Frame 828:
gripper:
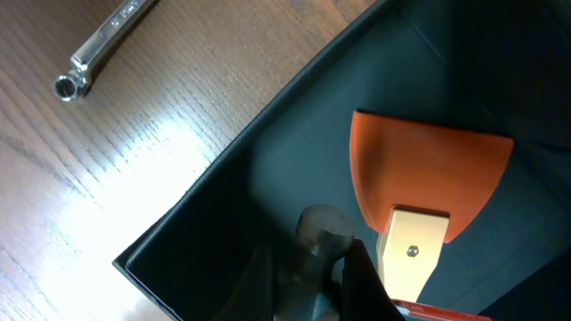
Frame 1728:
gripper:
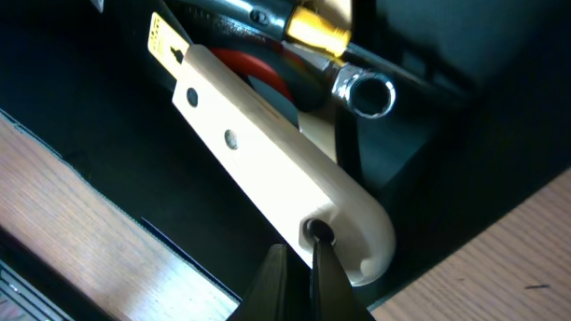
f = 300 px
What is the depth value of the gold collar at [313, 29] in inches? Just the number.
4.4
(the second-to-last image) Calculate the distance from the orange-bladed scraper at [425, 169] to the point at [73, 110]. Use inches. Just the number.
8.9
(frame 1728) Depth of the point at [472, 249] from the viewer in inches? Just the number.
6.3
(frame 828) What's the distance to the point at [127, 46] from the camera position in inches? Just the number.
7.3
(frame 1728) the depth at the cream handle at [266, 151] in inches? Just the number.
3.8
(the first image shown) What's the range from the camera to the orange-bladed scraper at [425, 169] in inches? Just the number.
7.3
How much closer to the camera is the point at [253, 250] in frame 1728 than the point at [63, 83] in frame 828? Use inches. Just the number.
2.3
